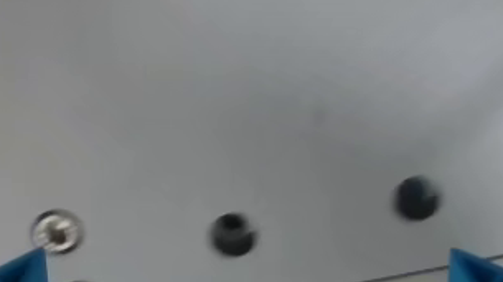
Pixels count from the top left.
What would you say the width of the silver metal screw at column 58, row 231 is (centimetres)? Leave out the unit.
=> 1.9
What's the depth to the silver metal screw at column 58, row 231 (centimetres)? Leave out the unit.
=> 37.9
